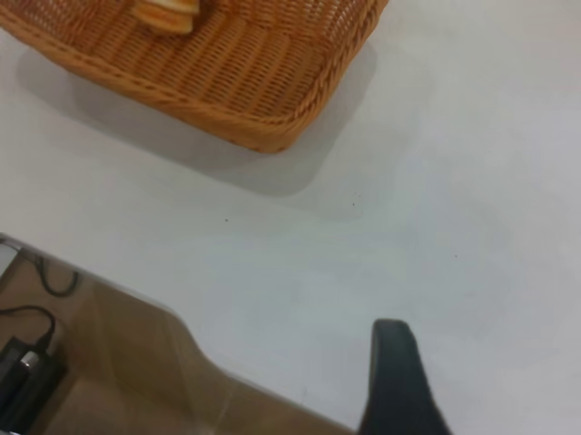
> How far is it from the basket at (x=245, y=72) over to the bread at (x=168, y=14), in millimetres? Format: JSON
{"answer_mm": 81}
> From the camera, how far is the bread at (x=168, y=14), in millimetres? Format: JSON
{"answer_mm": 482}
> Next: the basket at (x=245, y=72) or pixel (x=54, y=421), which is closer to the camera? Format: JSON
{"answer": "basket at (x=245, y=72)"}
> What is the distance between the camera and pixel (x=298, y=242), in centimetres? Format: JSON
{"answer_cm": 44.5}
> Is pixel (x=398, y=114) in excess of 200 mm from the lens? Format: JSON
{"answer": true}
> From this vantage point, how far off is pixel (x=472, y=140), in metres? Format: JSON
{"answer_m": 0.490}
